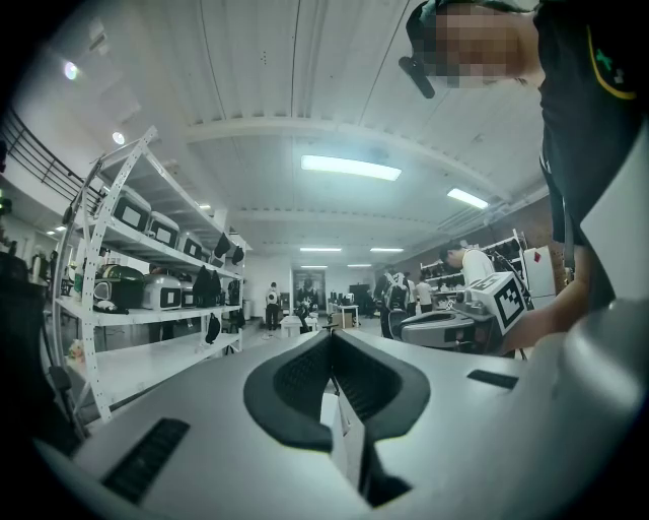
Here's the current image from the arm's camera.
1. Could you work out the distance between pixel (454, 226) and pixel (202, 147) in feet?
17.8 ft
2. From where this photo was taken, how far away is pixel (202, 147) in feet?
That's 4.4 ft.
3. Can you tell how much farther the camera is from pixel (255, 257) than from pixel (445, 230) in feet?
Depth difference is 4.0 ft.
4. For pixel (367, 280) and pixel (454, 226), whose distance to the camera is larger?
It would be pixel (367, 280).
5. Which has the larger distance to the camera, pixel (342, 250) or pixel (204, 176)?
Pixel (342, 250).
